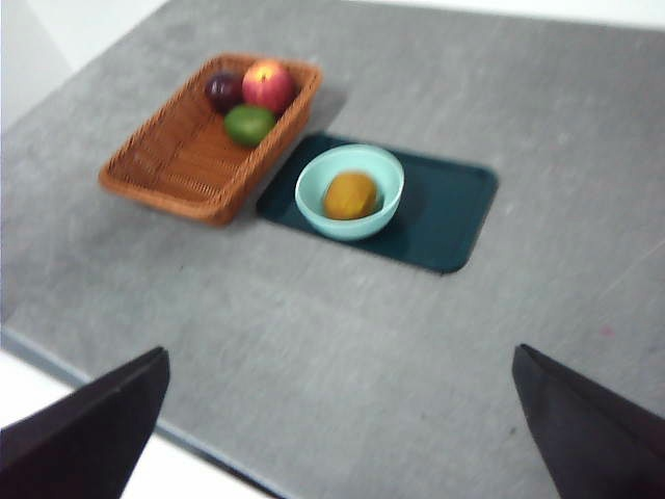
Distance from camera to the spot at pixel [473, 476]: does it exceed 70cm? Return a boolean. false
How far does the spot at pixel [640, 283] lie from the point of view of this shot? around 45.9cm
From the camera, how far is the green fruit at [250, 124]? around 60.6cm
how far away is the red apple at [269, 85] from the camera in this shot around 61.9cm
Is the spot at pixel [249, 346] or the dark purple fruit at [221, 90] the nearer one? the spot at pixel [249, 346]
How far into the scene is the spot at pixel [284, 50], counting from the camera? around 80.1cm
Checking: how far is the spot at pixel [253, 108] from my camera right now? around 61.7cm
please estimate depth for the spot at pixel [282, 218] around 57.4cm
